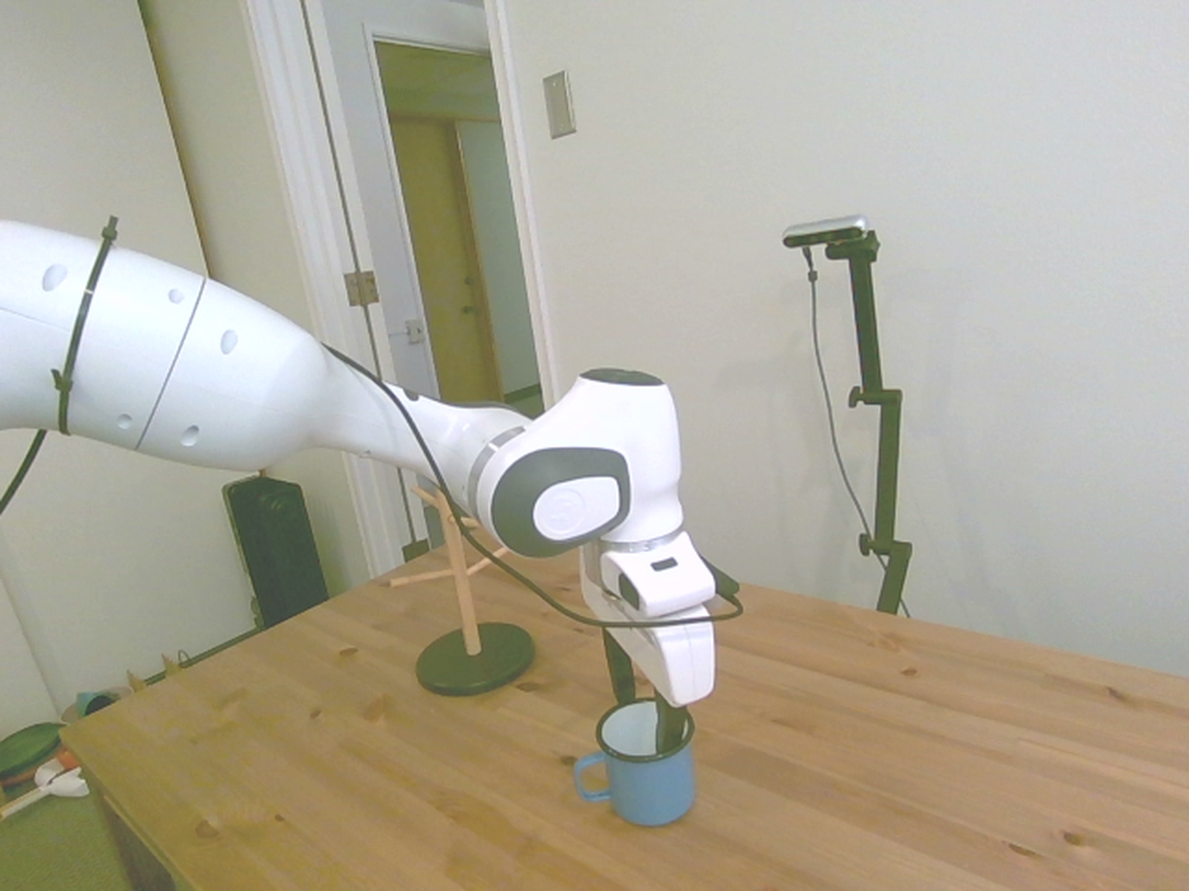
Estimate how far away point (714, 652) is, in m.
0.570
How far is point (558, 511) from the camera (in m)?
0.524
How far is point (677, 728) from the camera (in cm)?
63.4
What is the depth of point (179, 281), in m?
0.405
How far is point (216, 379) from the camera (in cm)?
39.5
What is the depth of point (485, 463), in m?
0.541
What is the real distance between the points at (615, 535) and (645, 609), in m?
0.064
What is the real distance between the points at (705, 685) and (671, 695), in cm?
2.7
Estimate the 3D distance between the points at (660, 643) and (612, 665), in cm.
17.5
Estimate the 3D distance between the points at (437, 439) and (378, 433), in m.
0.051
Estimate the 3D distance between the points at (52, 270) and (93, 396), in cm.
6.4
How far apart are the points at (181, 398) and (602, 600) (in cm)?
40.9
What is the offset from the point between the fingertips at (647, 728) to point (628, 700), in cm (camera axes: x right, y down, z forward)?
-1.6, -1.4, 3.4
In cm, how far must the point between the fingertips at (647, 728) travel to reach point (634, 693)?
4.2
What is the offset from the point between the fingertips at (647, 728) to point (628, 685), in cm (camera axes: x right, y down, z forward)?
-1.6, -3.1, 2.9
